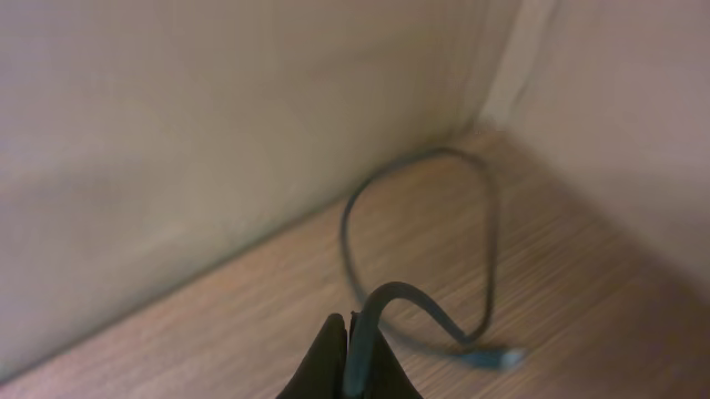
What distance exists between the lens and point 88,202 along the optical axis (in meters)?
0.19

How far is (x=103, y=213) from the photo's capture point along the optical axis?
204 millimetres

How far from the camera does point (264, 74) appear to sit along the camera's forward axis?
198mm

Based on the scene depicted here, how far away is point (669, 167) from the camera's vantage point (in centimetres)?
24.5

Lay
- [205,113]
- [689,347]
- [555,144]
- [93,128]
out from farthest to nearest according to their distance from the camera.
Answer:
1. [555,144]
2. [689,347]
3. [205,113]
4. [93,128]

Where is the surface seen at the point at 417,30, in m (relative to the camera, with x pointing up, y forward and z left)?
(0.111, 0.236, -0.043)

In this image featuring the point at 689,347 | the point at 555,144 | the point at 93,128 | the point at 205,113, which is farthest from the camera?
the point at 555,144

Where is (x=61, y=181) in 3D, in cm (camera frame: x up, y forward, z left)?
(0.9, 17.8, 14.5)

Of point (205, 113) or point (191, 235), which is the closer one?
point (205, 113)

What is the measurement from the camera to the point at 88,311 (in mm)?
255

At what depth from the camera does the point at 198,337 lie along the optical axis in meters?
0.26

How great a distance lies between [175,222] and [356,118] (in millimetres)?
145

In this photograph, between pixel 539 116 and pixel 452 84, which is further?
pixel 539 116

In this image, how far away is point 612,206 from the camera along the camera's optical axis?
0.30m

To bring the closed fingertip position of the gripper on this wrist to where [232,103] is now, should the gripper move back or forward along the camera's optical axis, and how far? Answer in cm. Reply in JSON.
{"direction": "forward", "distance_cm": 10.5}

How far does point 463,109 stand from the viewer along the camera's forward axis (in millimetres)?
341

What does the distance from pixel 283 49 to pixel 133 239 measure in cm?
15.4

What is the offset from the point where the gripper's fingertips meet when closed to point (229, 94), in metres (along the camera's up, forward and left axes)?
(0.091, 0.100, 0.066)

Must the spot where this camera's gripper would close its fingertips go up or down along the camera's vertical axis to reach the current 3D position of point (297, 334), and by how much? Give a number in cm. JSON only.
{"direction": "down", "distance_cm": 6.4}

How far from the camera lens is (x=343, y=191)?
12.86 inches

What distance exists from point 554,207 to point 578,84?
10.1cm

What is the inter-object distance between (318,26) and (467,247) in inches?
7.85

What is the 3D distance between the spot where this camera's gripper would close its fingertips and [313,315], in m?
0.18

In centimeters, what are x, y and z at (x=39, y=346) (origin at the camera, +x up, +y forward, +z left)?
(-10.5, 25.2, 22.1)

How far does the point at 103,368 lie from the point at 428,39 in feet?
1.07

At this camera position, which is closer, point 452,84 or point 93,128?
point 93,128

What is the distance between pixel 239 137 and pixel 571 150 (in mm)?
276
